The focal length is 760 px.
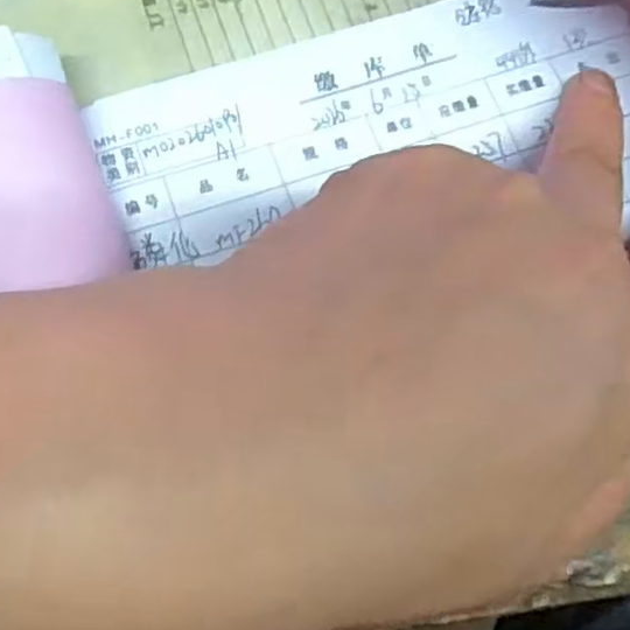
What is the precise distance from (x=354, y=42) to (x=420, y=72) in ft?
0.070

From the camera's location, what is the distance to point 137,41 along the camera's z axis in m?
0.211

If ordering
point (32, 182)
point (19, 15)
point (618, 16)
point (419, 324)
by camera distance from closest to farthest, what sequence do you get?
point (419, 324) < point (32, 182) < point (19, 15) < point (618, 16)

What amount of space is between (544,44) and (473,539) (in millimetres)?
154

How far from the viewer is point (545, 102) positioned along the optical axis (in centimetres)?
21.8

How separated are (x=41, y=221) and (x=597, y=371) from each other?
0.121 metres

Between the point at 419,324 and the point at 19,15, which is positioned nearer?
the point at 419,324

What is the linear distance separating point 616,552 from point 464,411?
0.102 m

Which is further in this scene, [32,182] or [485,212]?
[32,182]

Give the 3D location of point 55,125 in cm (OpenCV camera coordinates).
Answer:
(-6.3, -4.6, 17.6)

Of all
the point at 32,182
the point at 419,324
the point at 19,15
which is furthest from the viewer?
the point at 19,15

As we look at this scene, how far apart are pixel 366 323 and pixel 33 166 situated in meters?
0.096

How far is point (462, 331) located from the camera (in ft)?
0.423

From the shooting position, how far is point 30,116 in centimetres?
17.2

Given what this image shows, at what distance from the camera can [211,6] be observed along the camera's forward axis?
0.217 metres

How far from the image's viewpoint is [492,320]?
5.18 inches

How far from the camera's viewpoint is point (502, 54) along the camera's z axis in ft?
0.724

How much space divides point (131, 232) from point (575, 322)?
0.110 metres

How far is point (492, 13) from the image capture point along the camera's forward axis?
0.730 feet

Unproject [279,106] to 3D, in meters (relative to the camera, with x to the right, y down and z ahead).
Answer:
(-0.010, -0.059, 0.208)

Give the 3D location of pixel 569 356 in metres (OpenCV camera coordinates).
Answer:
(0.042, 0.006, 0.135)

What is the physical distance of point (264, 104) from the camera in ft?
0.681
